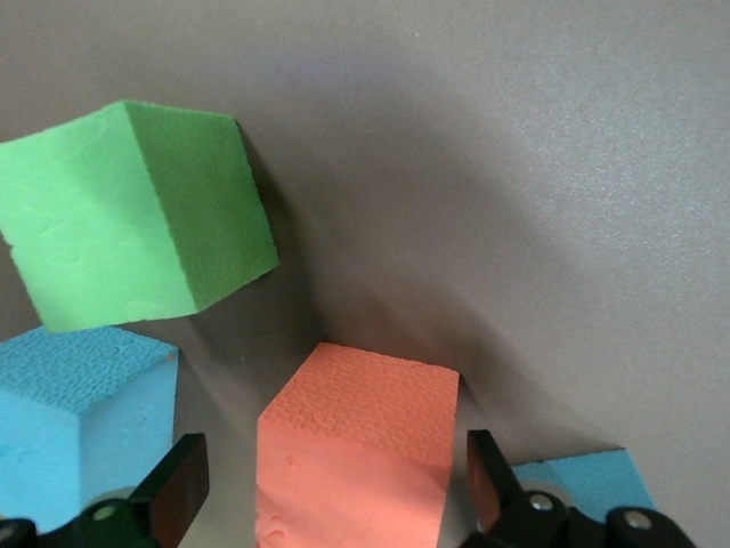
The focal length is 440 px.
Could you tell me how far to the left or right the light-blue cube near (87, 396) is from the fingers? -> Left: 3.5 inches.
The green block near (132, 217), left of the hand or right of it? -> Left.
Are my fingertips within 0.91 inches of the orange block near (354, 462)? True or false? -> False.
